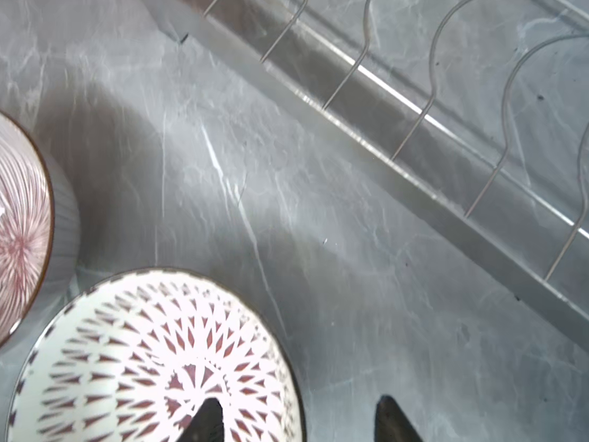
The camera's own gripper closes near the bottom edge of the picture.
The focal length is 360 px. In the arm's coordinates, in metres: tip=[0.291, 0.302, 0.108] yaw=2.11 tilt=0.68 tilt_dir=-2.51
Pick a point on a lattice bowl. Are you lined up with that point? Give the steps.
Lattice bowl: at (132, 371)
Going straight down, the gripper lands at: (313, 357)
Gap right in the image ≈ -0.089 m
Gap up in the image ≈ -0.005 m
Image right, in the arm's axes = (cos(yaw), sin(yaw)) = (cos(2.11), sin(2.11)) = (-0.513, 0.858)
Image up, in the arm's axes = (-sin(yaw), cos(yaw)) = (-0.858, -0.513)
Move = gap right · image right + gap up · image up = -0.089 · (-0.513, 0.858) + (-0.005) · (-0.858, -0.513) = (0.050, -0.074) m
Target = tip + move = (0.291, 0.302) + (0.050, -0.074) = (0.341, 0.228) m
Distance to move = √(0.050² + (-0.074)²) = 0.089 m
Lined up (within 0.02 m)? 0.089 ≥ 0.02, so no
